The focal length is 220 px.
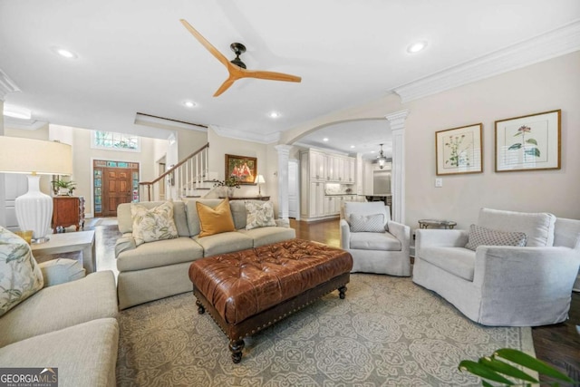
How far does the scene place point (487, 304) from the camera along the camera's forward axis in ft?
5.59

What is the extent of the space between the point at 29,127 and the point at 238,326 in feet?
20.6

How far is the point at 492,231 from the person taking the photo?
6.89 feet

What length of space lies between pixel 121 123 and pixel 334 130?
4703 millimetres

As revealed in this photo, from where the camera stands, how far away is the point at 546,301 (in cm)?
168

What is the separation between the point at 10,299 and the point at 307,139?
608 centimetres

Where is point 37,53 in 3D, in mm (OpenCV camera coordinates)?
(-2629, -1463, 2330)

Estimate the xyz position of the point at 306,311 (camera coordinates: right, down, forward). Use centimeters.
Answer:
(15, 104, 197)

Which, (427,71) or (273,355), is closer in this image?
(273,355)

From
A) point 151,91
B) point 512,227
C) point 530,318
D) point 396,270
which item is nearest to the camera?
point 530,318

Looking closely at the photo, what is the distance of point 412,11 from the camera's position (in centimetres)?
183

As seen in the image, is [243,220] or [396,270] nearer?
[396,270]

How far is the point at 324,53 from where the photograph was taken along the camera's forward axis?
94.7 inches

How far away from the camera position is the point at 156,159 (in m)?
8.16

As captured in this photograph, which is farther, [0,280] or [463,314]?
[463,314]

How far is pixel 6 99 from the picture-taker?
3.46 metres

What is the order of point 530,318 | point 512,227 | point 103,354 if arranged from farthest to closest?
1. point 512,227
2. point 530,318
3. point 103,354

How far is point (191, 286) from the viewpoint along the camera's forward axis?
2346 mm

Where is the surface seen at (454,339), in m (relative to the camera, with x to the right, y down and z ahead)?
(1.18, 1.04, 1.60)

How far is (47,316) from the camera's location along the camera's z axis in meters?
1.09

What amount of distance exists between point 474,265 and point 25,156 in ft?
11.8

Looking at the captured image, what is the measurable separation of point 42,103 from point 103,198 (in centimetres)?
487

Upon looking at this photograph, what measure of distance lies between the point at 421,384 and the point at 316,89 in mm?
3272
